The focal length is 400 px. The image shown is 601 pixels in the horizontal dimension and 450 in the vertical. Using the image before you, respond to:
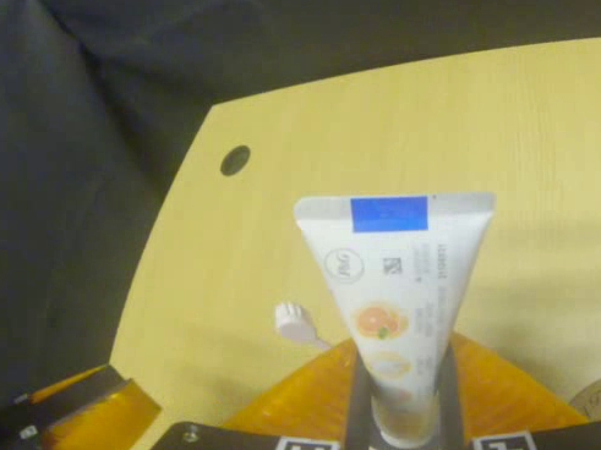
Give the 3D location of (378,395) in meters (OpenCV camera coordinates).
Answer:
(0.024, 0.068, 0.127)

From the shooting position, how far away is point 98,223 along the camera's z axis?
2.470ft

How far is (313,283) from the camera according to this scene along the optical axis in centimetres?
38.0

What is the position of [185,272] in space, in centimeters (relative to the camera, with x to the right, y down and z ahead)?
(-14.7, 6.7, 49.5)

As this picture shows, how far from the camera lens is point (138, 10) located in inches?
23.96

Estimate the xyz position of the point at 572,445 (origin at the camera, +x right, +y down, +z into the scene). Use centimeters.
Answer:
(5.2, 5.5, 5.7)

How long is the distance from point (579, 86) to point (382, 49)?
0.287 metres

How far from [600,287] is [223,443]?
0.271 meters

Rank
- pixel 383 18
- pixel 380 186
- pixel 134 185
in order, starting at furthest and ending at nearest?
1. pixel 134 185
2. pixel 383 18
3. pixel 380 186

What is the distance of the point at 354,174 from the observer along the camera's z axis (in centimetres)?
42.8

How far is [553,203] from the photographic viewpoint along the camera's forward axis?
0.928ft

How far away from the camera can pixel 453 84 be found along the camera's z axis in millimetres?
424

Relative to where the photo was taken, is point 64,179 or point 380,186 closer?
point 380,186

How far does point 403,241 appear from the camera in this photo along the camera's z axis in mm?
88

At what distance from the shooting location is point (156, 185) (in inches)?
36.94

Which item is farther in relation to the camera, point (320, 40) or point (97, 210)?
point (97, 210)

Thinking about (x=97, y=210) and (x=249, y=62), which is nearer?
(x=249, y=62)

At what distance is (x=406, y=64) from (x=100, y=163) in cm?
66.6

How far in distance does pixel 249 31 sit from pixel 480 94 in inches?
15.33

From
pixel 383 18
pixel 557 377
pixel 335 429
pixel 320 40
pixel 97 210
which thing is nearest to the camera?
pixel 335 429

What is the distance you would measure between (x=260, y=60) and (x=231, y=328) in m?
0.488

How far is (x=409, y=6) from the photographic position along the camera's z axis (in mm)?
426

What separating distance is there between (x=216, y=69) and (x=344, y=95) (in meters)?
0.304
